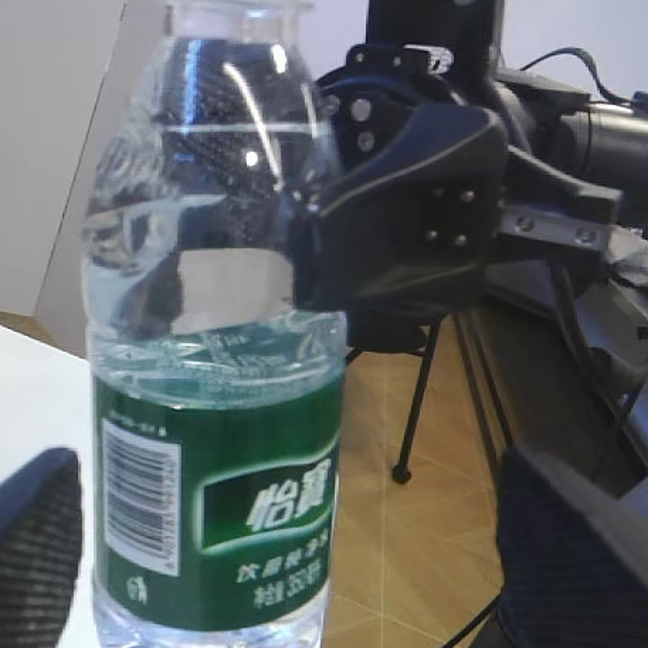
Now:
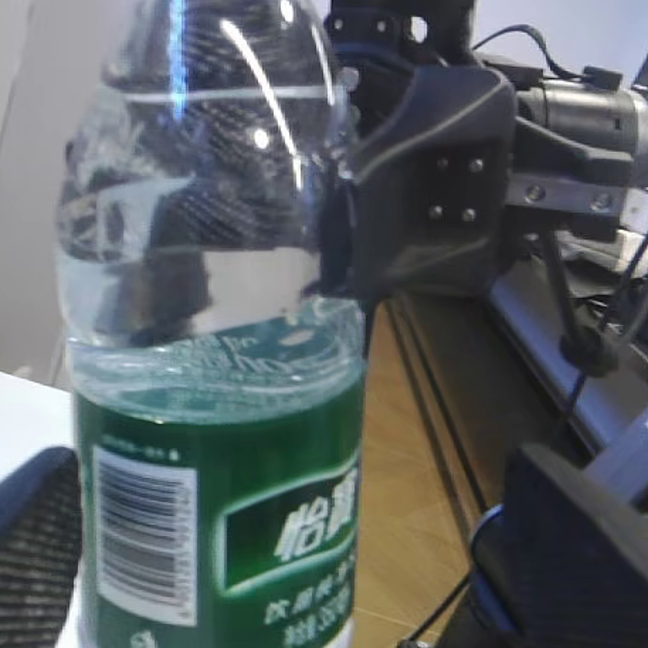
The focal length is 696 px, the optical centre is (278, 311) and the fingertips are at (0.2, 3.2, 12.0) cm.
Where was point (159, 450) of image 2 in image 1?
[151, 426]
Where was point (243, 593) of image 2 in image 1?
[218, 553]
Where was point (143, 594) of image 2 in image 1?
[138, 546]
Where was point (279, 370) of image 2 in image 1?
[260, 366]
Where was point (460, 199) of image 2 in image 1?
[453, 226]
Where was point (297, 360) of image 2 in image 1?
[278, 359]
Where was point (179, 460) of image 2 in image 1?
[166, 436]
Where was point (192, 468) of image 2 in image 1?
[177, 444]
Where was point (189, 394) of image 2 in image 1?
[181, 382]
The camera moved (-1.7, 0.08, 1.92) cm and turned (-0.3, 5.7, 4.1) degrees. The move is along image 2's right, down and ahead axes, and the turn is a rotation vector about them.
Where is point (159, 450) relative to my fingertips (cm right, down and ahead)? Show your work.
Same point in image 1: (151, 426)
Lens distortion: small
Corrected for the turn = (151, 426) rotated by (0.3, -5.7, -4.1) degrees = (87, 436)
Shift in x = 87 − 159 = -72 px
Pixels from centre = 87 − 278 = -191 px
Depth = (focal length × move right − pixels from centre × move ahead) / shift = (696 × (-1.7) − (-191) × 1.92) / (-72) = (-1183.2 − (-366.72)) / (-72) = -816.48 / (-72) = 11.3 cm
Right of the camera = (x − centre x) × depth / focal length = (159 − 278) × 11.3 / 696 = -1.9 cm
Down from the camera = (y − centre y) × depth / focal length = (450 − 311) × 11.3 / 696 = 2.3 cm
Offset = (right, down, depth) − fingertips = (-1.9, 2.3, 11.3) − (0.2, 3.2, 12.0) = (-2.1, -0.9, -0.7) cm
Between the fingers? maybe
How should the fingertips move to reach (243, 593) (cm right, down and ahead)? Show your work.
Same point in image 1: (218, 553)
Lens distortion: small
Corrected for the turn = (218, 553) rotated by (0.3, -5.7, -4.1) degrees = (165, 558)
Shift in x = 165 − 243 = -78 px
Pixels from centre = 165 − 278 = -113 px
Depth = (focal length × move right − pixels from centre × move ahead) / shift = (696 × (-1.7) − (-113) × 1.92) / (-78) = (-1183.2 − (-216.96)) / (-78) = -966.24 / (-78) = 12.4 cm
Right of the camera = (x − centre x) × depth / focal length = (243 − 278) × 12.4 / 696 = -0.6 cm
Down from the camera = (y − centre y) × depth / focal length = (593 − 311) × 12.4 / 696 = 5.0 cm
Offset = (right, down, depth) − fingertips = (-0.6, 5.0, 12.4) − (0.2, 3.2, 12.0) = (-0.8, 1.8, 0.4) cm
Between the fingers? maybe
